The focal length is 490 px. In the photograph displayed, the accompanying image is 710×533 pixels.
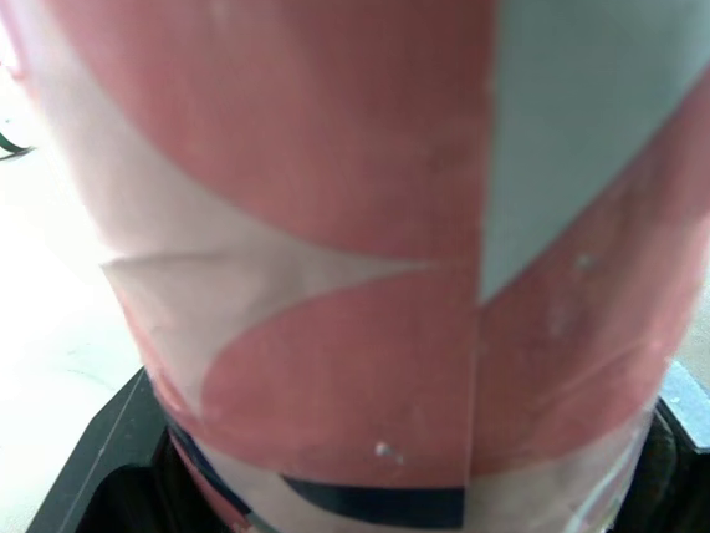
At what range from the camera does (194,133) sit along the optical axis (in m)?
0.045

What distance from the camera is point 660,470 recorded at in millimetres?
63

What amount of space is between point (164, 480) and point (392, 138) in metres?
0.052

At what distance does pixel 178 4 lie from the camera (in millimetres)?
40

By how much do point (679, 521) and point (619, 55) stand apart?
5.9cm

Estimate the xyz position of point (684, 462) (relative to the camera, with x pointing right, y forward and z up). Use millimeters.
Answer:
(42, 60, -25)

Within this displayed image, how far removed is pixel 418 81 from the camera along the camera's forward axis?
41mm

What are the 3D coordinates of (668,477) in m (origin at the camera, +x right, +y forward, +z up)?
(0.041, 0.062, -0.028)

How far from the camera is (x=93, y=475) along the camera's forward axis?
6.1cm

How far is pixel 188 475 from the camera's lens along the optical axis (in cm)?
6.7

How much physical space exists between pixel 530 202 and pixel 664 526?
0.051 m

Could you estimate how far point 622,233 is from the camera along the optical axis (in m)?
0.049

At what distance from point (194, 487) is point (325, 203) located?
0.156 ft

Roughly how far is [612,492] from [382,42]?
63mm

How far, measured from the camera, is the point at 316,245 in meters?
0.047

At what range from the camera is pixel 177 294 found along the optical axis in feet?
0.178

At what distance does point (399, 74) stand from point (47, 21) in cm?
3.2

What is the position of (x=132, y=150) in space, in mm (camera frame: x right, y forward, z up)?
(-22, 48, 11)
